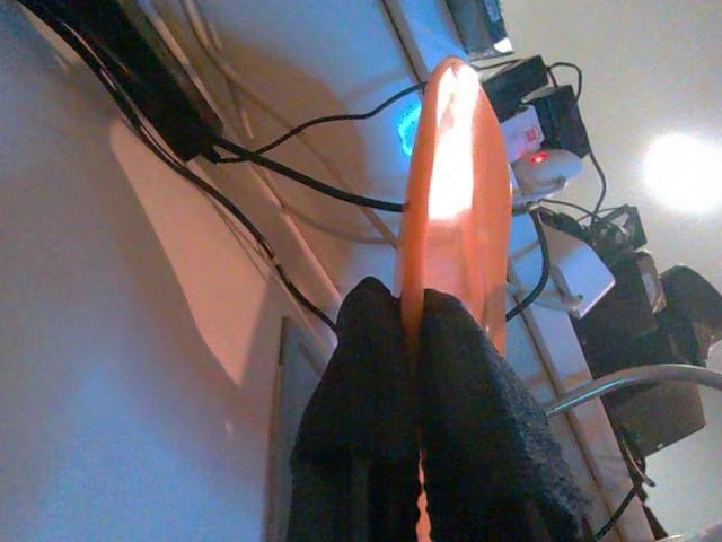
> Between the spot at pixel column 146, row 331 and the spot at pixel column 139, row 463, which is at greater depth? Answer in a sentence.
Of the spot at pixel column 146, row 331 and the spot at pixel column 139, row 463, the more distant from the viewpoint is the spot at pixel column 146, row 331.
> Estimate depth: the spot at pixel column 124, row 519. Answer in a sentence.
The camera's distance to the spot at pixel column 124, row 519 comes out to 14.6 centimetres.
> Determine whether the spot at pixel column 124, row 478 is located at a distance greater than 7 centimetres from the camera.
yes
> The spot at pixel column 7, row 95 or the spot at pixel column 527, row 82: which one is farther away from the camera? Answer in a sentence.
Depth comparison of the spot at pixel column 7, row 95 and the spot at pixel column 527, row 82: the farther is the spot at pixel column 527, row 82.
